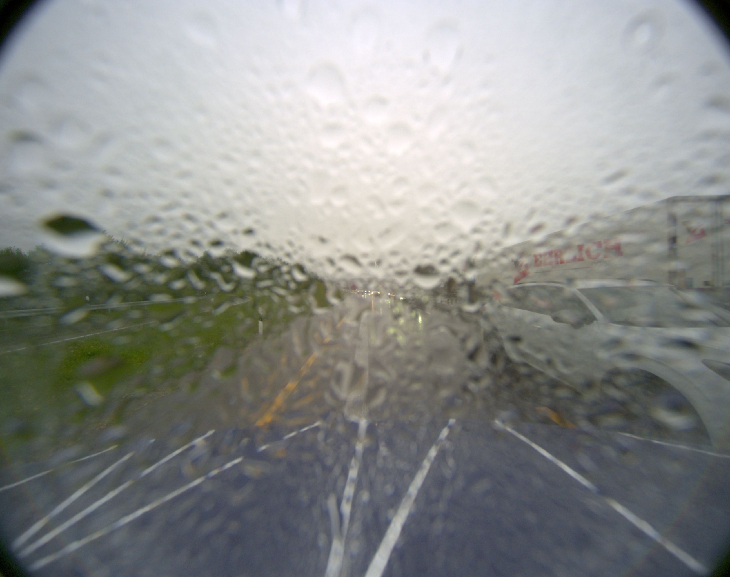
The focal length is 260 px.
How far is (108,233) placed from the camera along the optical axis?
25481 mm

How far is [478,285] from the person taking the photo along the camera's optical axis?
20.8m

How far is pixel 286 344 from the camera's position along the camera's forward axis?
8.14 meters

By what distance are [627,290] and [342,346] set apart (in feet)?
32.0

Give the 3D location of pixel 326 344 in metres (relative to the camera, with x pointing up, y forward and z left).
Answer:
(-1.63, 7.81, 1.21)

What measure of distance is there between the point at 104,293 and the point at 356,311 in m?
21.4

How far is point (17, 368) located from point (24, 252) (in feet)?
73.2

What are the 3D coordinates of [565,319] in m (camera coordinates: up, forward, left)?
(-0.48, 4.35, -3.37)

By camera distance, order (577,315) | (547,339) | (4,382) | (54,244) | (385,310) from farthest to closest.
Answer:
(54,244) → (385,310) → (4,382) → (577,315) → (547,339)

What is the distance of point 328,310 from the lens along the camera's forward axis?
2118 cm

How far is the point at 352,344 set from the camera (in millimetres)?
7771

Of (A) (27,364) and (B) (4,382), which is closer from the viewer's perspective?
(B) (4,382)

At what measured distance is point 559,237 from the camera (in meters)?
11.7

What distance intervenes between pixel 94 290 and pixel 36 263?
389 cm

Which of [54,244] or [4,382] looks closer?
[4,382]

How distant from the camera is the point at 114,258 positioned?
2416 cm

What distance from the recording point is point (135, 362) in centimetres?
679

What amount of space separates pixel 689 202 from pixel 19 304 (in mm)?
32040

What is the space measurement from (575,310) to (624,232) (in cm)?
739

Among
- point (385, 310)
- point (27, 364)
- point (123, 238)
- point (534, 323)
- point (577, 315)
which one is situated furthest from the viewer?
point (123, 238)

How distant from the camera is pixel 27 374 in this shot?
18.1ft

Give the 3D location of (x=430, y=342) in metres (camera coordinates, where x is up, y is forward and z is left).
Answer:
(-1.56, 7.84, -1.95)

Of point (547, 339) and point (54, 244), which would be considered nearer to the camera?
point (547, 339)
